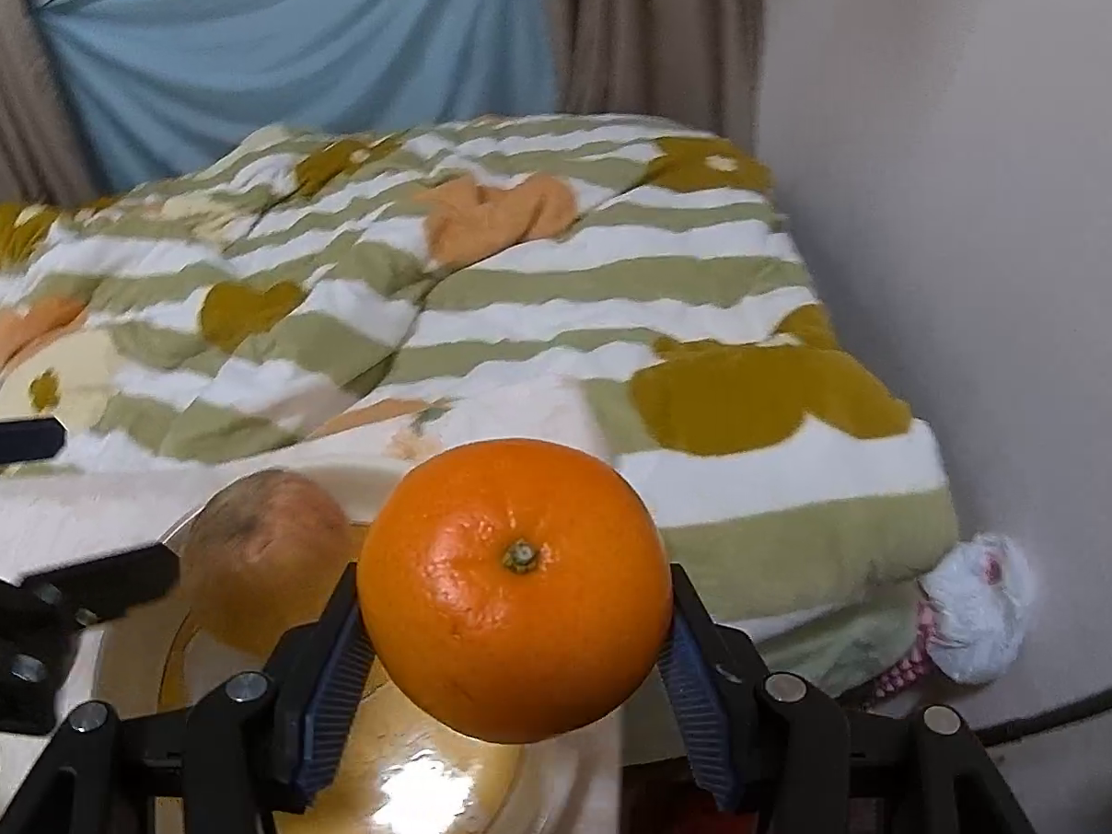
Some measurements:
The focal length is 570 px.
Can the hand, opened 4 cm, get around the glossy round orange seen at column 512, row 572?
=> No
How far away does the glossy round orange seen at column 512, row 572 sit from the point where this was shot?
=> Estimated at 8.6 cm.
